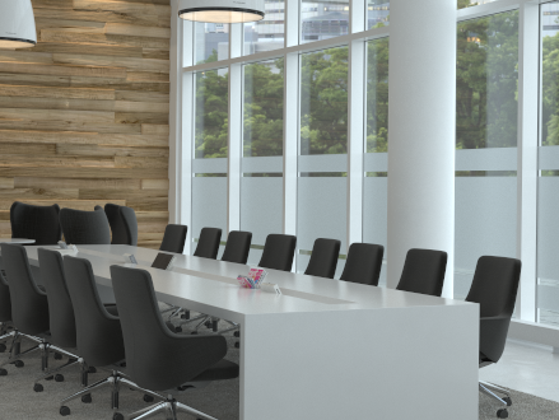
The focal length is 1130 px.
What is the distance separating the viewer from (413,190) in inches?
428

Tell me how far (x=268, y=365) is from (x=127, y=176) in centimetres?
1160

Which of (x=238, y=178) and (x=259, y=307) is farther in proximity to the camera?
(x=238, y=178)

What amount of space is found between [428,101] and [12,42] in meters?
5.45

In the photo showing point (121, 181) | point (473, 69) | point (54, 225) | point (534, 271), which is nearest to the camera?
point (534, 271)

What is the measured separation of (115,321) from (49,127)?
10.6 metres

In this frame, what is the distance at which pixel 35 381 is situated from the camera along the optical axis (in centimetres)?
759

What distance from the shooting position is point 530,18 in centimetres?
1041

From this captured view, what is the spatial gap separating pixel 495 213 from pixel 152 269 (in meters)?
3.80

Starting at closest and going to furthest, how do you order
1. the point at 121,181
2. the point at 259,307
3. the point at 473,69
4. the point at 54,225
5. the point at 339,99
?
the point at 259,307 < the point at 473,69 < the point at 339,99 < the point at 54,225 < the point at 121,181

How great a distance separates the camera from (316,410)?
6.13 m

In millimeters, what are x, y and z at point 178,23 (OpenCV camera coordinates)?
(-1549, -2874, 17336)

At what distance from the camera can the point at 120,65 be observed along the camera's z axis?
56.5ft

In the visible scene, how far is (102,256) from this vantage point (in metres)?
10.9

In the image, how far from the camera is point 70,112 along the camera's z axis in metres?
16.9

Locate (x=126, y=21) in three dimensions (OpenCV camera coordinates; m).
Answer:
(-2.34, -2.90, 17.23)

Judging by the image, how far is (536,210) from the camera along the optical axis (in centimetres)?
1048

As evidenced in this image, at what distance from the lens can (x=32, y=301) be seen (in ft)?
26.4

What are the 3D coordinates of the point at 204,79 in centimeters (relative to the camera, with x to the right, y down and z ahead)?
(-114, -198, 1705)

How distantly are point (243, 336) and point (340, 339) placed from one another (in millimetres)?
577

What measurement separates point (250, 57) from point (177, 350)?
997 centimetres

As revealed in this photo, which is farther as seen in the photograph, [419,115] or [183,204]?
[183,204]
